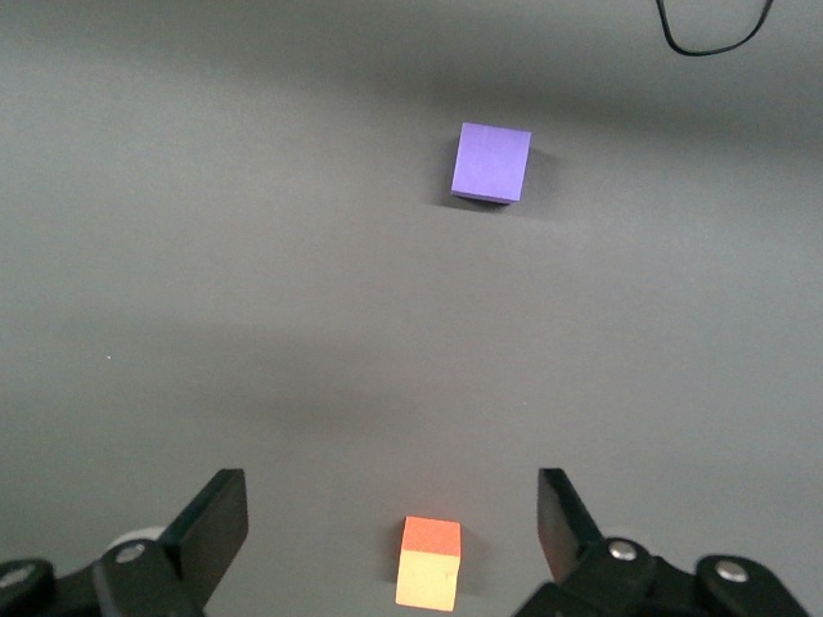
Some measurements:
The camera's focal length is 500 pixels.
**Question:** Is the purple block at (490,167) small enough across to fit a 1.1 in opening? True or false?
**Answer:** false

**Question:** the depth at the purple block at (490,167)? Use inches.
**Answer:** 17.1 in

**Question:** How much is the distance from the orange block at (430,552) to the purple block at (490,167)? Use inches.
**Answer:** 14.9 in

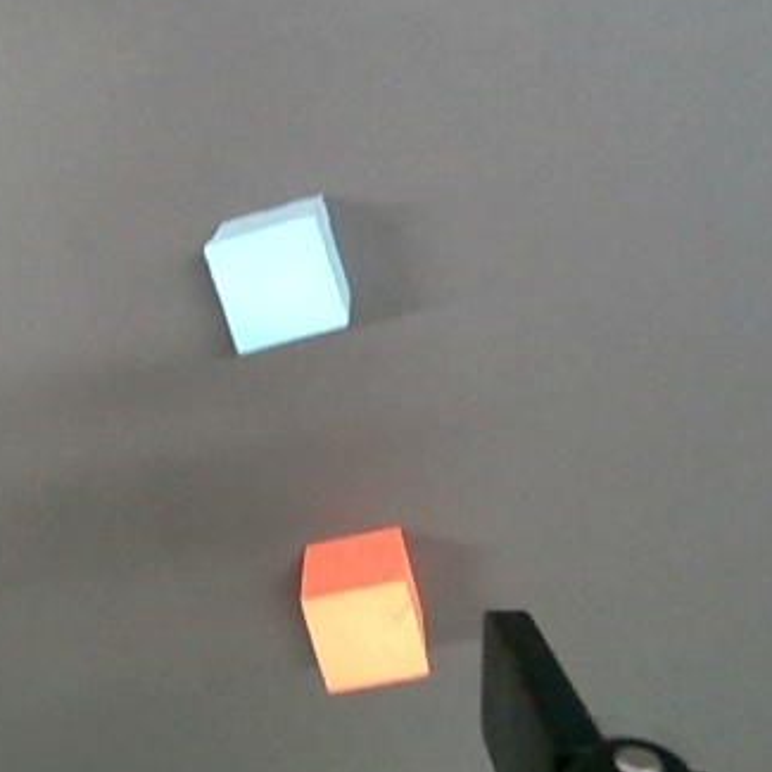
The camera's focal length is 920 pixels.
**Question:** Is the orange block small enough across to fit a 4.8 in opening? True or false?
**Answer:** true

**Question:** the depth at the light blue cube? Use inches.
**Answer:** 18.0 in

**Question:** How much is the distance from the orange block at (362,611) to the light blue cube at (274,262)? Use inches.
**Answer:** 8.1 in

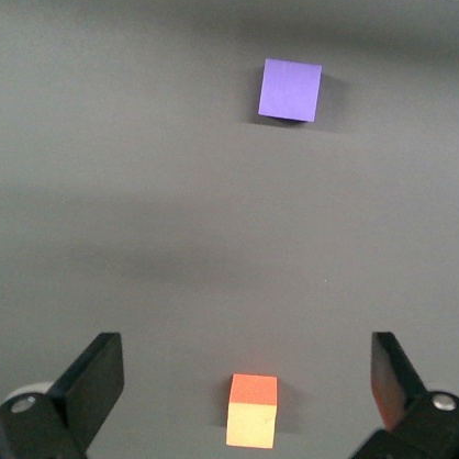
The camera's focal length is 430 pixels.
**Question:** the depth at the orange block at (255,392)? Use inches.
**Answer:** 21.8 in

**Question:** How much is the distance from the orange block at (255,392) to the purple block at (291,82)? Use inches.
**Answer:** 15.4 in

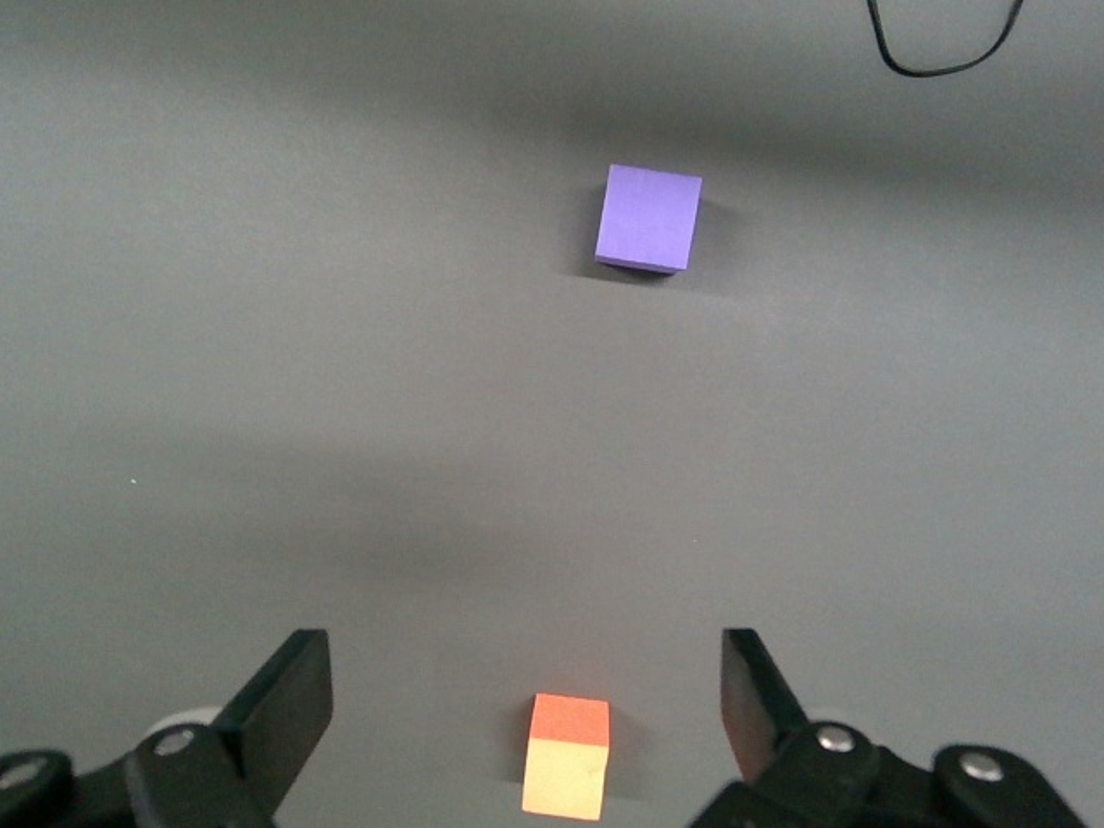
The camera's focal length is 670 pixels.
**Question:** the depth at the purple block at (649,211)? Use inches.
**Answer:** 17.1 in

**Question:** How much is the distance from the purple block at (649,211) to the orange block at (570,732)? Use inches.
**Answer:** 15.2 in

